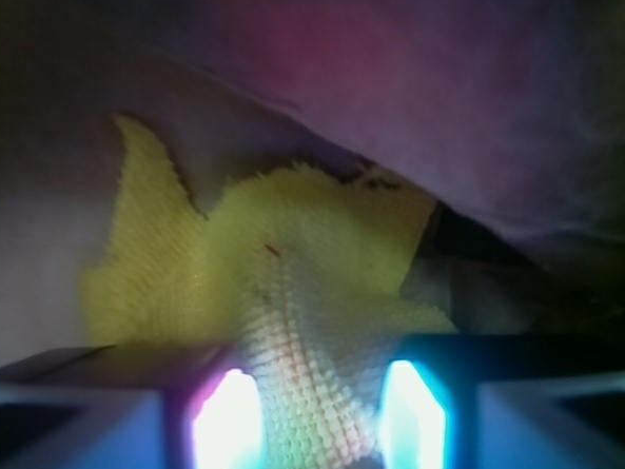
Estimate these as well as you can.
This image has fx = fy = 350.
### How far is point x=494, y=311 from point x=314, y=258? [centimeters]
5.4 centimetres

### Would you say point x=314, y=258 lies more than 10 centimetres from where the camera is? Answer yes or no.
No

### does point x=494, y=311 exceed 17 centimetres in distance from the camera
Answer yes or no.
No

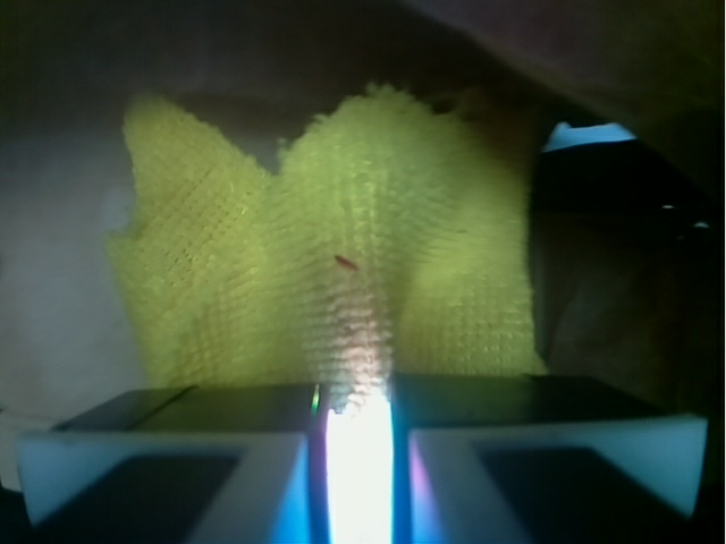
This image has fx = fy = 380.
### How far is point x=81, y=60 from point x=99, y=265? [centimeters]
5.1 centimetres

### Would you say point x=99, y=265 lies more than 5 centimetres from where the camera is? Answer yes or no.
Yes

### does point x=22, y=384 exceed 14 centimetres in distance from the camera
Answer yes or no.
No

